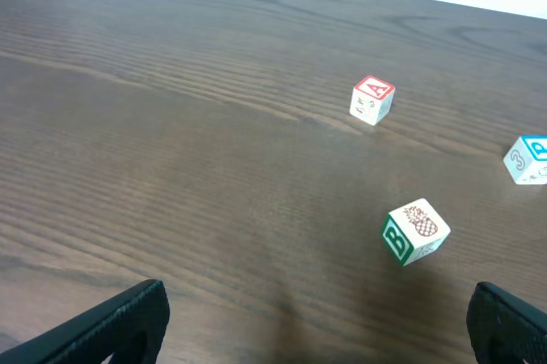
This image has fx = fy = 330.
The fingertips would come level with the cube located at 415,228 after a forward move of four inches.
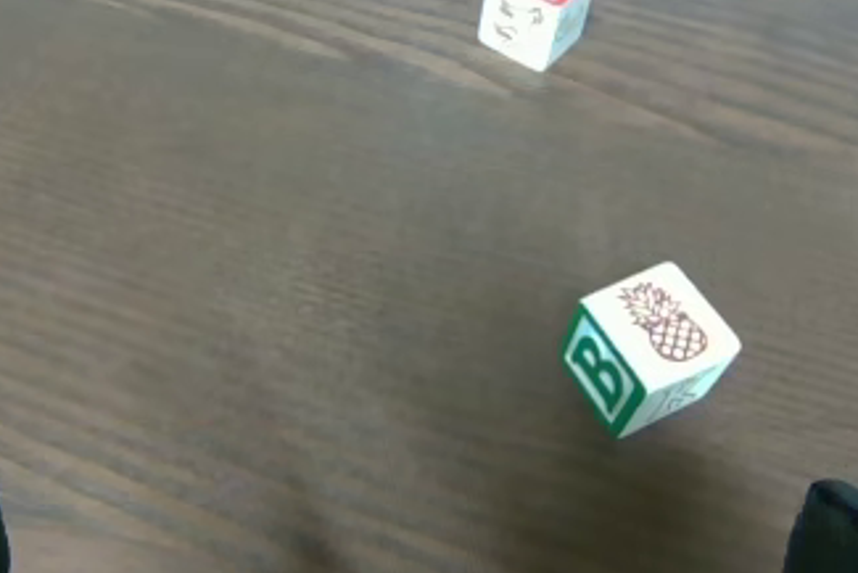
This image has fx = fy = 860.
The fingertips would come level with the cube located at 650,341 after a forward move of four inches.
